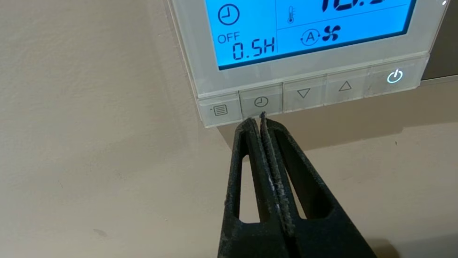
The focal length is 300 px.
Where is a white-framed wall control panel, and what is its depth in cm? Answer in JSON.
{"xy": [434, 0], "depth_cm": 9.1}
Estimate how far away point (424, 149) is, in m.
0.183
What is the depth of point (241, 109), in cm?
11.2
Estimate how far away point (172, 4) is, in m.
0.085
